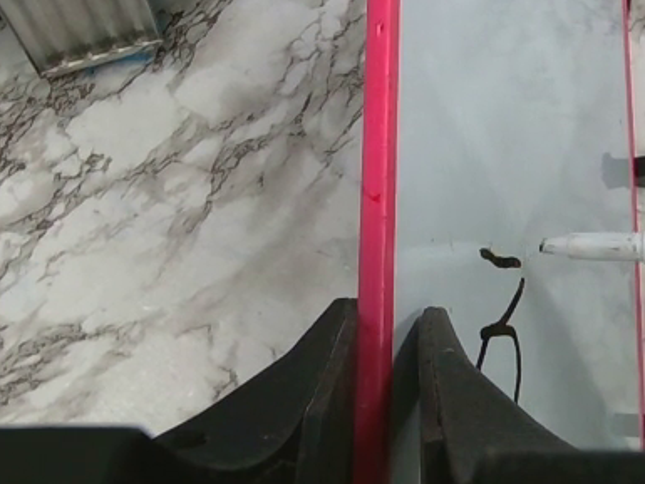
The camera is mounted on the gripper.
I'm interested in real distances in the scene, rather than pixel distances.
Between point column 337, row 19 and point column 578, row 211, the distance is 19.9 cm.
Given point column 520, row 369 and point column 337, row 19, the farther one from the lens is point column 337, row 19.
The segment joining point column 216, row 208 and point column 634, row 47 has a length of 28.2 cm.
